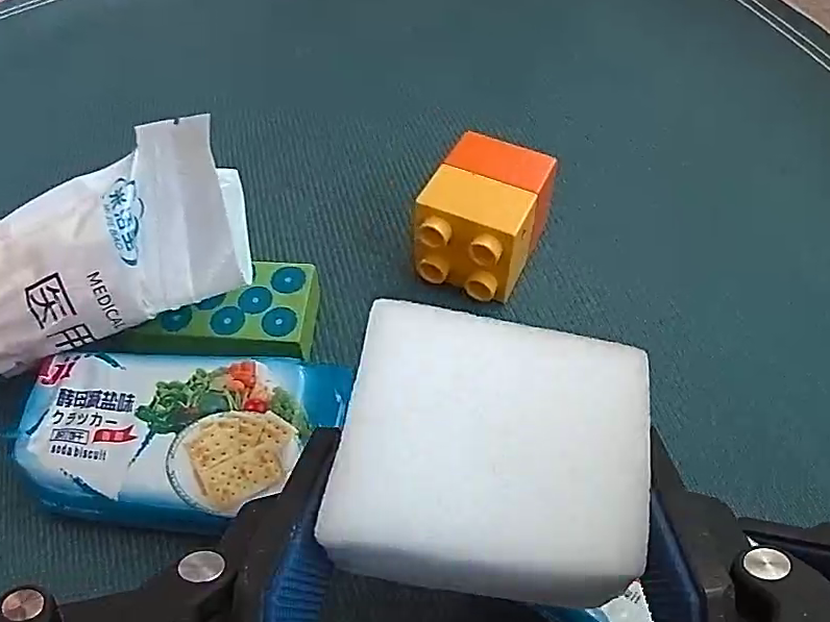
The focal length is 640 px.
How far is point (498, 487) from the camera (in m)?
0.090
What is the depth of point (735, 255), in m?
0.224
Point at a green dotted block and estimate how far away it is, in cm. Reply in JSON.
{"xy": [239, 314], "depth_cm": 17.1}
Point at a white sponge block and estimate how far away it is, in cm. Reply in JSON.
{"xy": [486, 459], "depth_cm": 9.2}
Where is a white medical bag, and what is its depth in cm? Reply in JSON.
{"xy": [38, 288], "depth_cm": 13.2}
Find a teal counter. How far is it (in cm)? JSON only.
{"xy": [693, 125], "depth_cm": 27.8}
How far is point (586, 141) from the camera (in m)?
0.261
